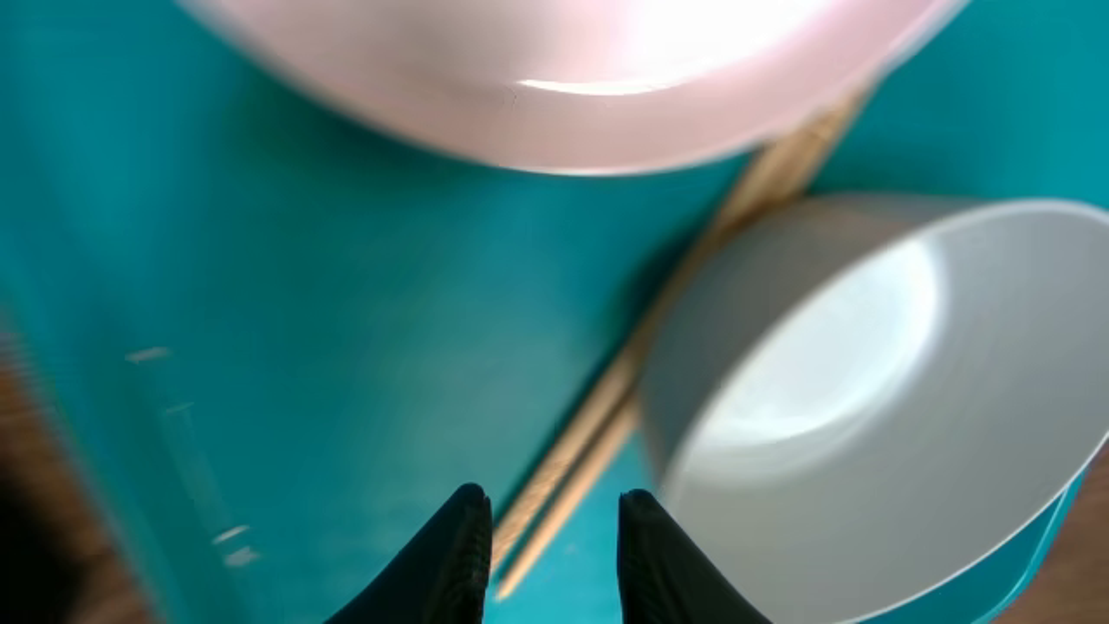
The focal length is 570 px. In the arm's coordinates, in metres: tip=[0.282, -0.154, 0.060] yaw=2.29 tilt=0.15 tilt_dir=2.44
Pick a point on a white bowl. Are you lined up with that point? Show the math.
White bowl: at (875, 375)
Where the gripper would land: (518, 337)
Gap right in the picture ≈ 0.110 m
Gap up in the picture ≈ -0.020 m
Picture right, in the arm's axes = (cos(yaw), sin(yaw)) = (cos(2.29), sin(2.29)) = (-0.659, 0.752)
Picture up, in the arm's axes = (-sin(yaw), cos(yaw)) = (-0.752, -0.659)
Move = gap right · picture right + gap up · picture up = 0.110 · (-0.659, 0.752) + (-0.020) · (-0.752, -0.659) = (-0.057, 0.096) m
Target = tip + move = (0.282, -0.154) + (-0.057, 0.096) = (0.225, -0.058) m
Distance to move = √((-0.057)² + 0.096²) = 0.112 m
Lined up (within 0.02 m)? 0.112 ≥ 0.02, so no
